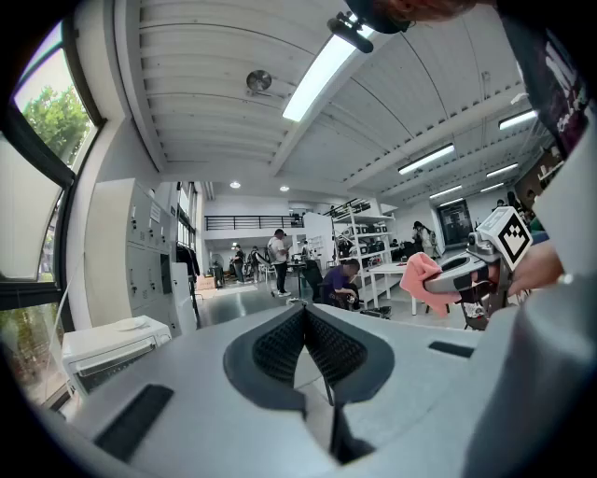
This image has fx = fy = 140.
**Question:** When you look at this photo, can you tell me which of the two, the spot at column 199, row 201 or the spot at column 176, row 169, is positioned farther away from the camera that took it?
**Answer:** The spot at column 199, row 201 is further.

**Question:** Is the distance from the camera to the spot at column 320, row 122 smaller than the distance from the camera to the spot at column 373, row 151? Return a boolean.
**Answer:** True

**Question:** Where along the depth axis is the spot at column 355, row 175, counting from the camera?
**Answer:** Estimated at 3.04m.

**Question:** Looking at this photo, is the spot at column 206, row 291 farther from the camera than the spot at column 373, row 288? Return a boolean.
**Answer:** True

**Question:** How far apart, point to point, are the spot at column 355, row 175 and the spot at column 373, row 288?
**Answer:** Approximately 2.50m.

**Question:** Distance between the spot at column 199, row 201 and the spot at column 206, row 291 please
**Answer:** My estimate is 3.92m.

